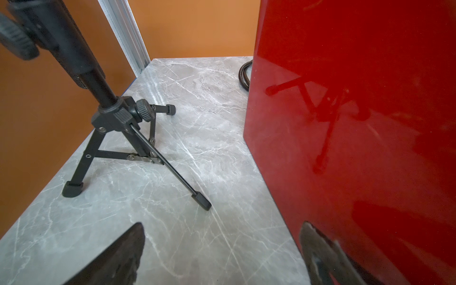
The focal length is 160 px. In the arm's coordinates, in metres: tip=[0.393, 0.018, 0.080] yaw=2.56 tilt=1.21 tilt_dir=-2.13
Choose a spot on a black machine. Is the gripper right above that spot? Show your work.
Black machine: at (45, 27)
Where the gripper would land: (228, 253)
Error right in the image ≈ -0.099 m
Error up in the image ≈ 0.081 m
Image right, in the arm's axes = (cos(yaw), sin(yaw)) = (cos(2.56), sin(2.56)) = (-0.836, 0.549)
Image up, in the arm's axes = (-sin(yaw), cos(yaw)) = (-0.549, -0.836)
Move = error right * image right + error up * image up = -0.099 * (-0.836, 0.549) + 0.081 * (-0.549, -0.836) = (0.038, -0.122) m
Target = tip + move = (0.393, 0.018) + (0.038, -0.122) = (0.431, -0.104) m
Distance to move = sqrt(0.038^2 + (-0.122)^2) = 0.128 m
Lined up (within 0.02 m)? 0.128 >= 0.02, so no
